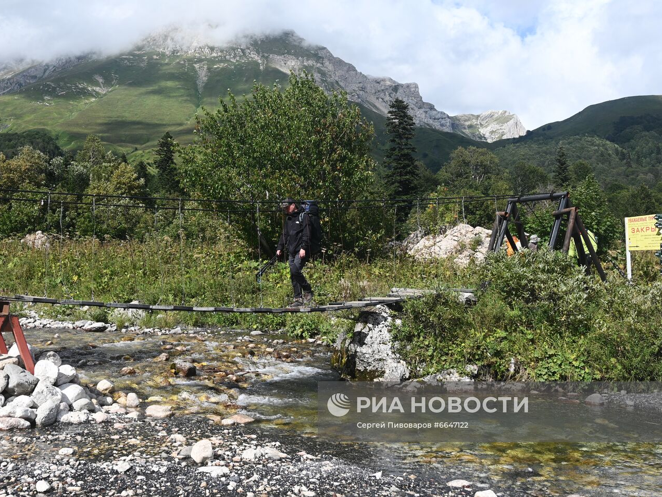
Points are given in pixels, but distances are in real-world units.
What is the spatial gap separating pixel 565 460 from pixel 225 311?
19.2 ft

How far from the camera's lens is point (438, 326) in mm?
9580

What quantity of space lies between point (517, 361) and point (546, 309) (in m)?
1.37

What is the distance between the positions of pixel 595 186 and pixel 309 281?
1168cm

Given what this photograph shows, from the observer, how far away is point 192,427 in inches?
272

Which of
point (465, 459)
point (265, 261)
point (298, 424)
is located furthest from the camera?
point (265, 261)

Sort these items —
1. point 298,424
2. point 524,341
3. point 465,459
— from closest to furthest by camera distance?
point 465,459, point 298,424, point 524,341

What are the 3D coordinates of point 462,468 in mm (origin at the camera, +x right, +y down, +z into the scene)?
(1492, 2501, 5838)

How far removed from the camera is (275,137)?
64.1 feet

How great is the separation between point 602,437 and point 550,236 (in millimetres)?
5593

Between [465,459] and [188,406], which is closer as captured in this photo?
[465,459]

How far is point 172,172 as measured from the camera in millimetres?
69636

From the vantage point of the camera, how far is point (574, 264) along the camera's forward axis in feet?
36.4

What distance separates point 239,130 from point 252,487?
17544 mm

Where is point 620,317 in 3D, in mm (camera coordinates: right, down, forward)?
(5455, 1307, 9764)

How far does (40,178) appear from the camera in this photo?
66.3 metres

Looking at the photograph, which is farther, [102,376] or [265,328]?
[265,328]

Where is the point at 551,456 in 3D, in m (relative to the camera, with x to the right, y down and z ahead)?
(2.67, 2.52, 6.25)

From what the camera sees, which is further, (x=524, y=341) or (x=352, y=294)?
(x=352, y=294)

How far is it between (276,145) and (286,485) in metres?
15.2

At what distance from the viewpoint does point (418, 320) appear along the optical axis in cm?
969

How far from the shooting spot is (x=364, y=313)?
10169 mm

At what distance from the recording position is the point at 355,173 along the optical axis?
19594mm
